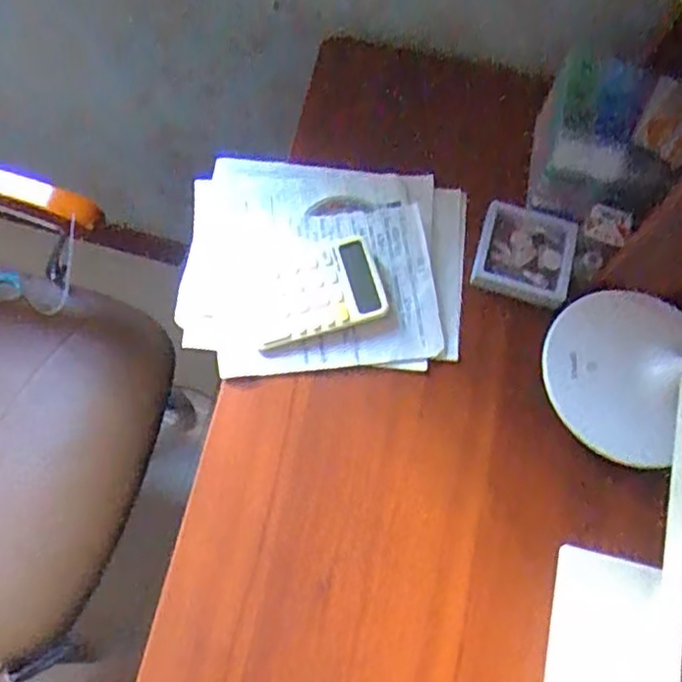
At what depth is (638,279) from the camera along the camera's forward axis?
686mm

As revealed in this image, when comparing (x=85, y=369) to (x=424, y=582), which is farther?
(x=85, y=369)

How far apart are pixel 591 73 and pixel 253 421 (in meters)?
0.44

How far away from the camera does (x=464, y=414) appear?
63.2 cm

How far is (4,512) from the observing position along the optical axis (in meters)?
0.88

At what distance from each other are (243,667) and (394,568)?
14.2cm

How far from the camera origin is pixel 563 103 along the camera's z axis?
0.68 metres

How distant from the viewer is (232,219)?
68.6cm

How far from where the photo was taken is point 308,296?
0.66 meters

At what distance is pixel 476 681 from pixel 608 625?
114mm

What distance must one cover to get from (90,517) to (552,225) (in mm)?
666

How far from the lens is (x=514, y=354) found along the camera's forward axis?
0.65 m

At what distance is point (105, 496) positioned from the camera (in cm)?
90.5

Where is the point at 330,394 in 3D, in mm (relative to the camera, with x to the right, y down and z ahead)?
(-9, 48, 634)

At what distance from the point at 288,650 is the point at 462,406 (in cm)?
25.2

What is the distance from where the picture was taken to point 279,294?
0.65 meters

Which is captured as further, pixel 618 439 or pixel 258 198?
pixel 258 198

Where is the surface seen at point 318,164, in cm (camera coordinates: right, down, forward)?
(-2.4, -19.2, 76.5)

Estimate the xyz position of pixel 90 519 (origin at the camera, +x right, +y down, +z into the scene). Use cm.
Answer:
(-32.2, 23.0, 90.8)

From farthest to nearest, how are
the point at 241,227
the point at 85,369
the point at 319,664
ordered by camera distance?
the point at 85,369
the point at 241,227
the point at 319,664

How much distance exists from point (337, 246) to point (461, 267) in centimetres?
12.2

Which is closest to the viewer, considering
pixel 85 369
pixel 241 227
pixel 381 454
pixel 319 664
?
pixel 319 664
